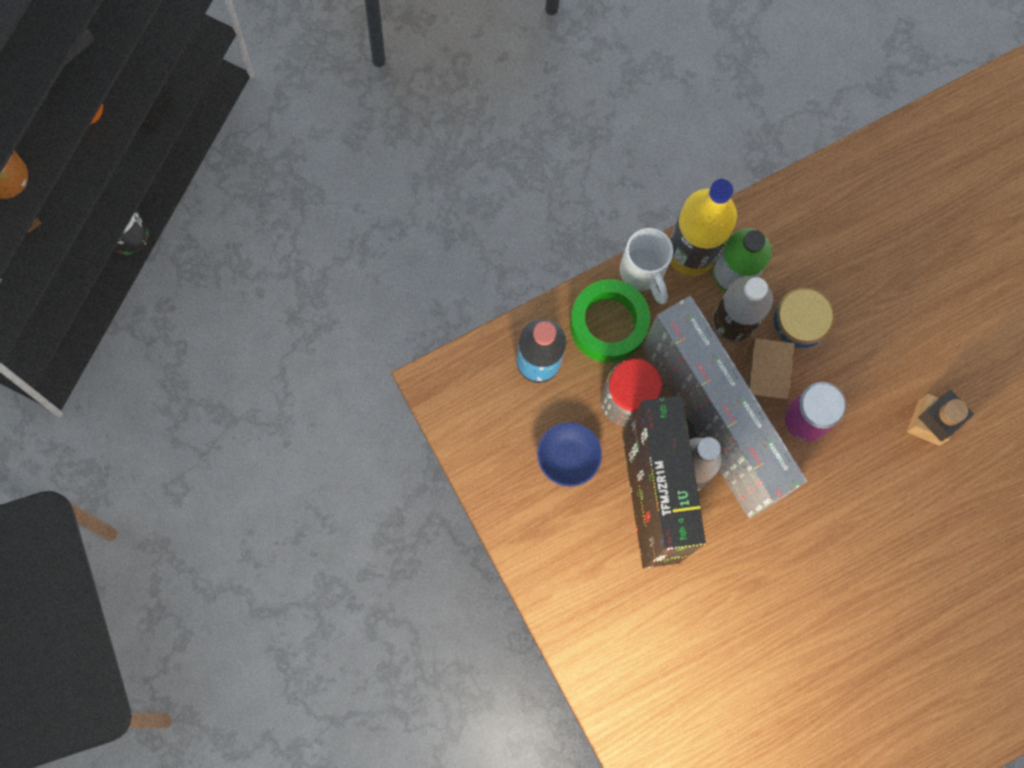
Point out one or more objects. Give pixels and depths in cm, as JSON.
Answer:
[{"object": "can", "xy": [815, 411], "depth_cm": 241.5}]

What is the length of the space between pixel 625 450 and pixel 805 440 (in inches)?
10.36

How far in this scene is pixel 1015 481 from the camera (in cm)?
252.9

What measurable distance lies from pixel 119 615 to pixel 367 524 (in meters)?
0.51

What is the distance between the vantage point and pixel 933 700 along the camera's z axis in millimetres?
2463

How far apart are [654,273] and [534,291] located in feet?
3.48

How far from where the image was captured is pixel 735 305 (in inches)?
94.91

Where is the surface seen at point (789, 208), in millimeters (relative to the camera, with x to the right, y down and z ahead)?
(416, -263, 2599)

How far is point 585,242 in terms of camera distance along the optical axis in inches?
139.55

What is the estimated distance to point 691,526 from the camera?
7.291 ft

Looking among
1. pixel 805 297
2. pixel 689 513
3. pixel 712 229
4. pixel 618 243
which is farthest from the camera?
pixel 618 243

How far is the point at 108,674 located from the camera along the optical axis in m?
2.90

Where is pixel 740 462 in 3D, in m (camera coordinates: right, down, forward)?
(0.312, 0.107, 2.367)

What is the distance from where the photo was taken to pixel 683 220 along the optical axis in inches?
94.33

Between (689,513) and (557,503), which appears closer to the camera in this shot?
(689,513)

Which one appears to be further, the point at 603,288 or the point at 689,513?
the point at 603,288

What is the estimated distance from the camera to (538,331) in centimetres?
235.7

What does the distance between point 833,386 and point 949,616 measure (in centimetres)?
38.1
